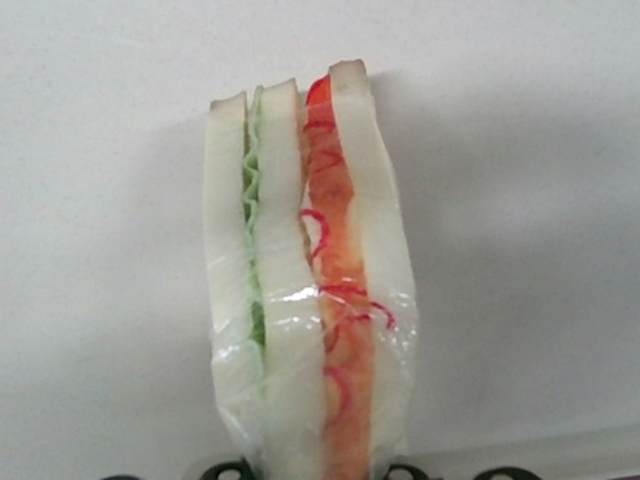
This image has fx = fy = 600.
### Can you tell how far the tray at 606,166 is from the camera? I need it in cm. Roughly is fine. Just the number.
22

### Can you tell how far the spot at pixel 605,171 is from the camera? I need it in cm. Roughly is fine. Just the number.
22

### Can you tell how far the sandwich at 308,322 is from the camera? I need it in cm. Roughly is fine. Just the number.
14

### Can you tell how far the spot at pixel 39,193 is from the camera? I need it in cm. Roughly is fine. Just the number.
23

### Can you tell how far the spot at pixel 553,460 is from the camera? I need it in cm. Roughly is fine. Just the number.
26

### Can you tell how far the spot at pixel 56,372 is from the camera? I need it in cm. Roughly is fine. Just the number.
25

